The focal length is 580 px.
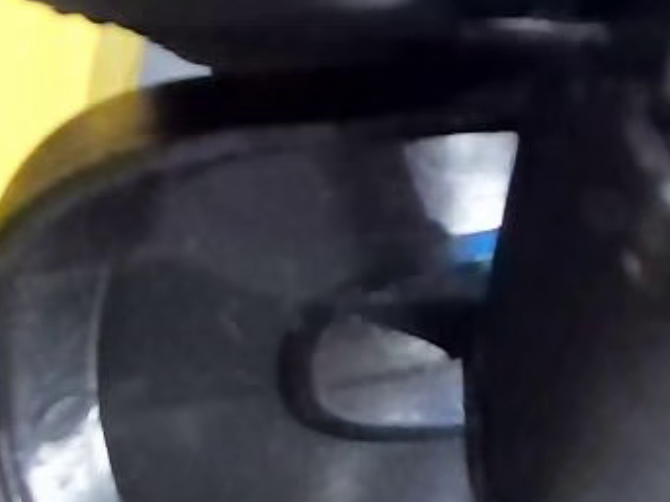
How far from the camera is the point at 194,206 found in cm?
9.4

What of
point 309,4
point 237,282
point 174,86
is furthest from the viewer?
point 237,282

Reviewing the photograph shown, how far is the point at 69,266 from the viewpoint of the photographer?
0.093m

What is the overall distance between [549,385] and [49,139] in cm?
6.8

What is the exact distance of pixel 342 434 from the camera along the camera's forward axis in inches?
4.77

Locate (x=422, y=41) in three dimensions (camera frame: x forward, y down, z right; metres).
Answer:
(0.058, -0.022, 0.009)

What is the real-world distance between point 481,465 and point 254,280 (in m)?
0.046

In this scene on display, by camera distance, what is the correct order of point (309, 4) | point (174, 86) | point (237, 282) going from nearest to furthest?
point (309, 4)
point (174, 86)
point (237, 282)

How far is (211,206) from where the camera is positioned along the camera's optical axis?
94 mm

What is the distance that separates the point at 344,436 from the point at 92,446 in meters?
0.046

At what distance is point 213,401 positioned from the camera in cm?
11.4

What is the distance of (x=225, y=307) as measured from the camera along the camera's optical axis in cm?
10.4

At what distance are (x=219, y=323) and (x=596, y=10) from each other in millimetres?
79

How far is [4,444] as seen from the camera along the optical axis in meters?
0.100

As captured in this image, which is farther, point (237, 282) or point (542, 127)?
point (237, 282)

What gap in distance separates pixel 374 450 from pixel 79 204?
0.258ft

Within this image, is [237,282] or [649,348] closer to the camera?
[649,348]

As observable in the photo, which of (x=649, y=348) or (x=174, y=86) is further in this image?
(x=174, y=86)

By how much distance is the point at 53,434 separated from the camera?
108 millimetres

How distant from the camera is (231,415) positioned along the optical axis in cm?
11.6

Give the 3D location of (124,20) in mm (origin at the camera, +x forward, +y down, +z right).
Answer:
(59, -23, -21)

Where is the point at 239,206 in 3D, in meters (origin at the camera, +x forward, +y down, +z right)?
(0.094, -0.007, -0.015)

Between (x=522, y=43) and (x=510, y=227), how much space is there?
2.1 centimetres
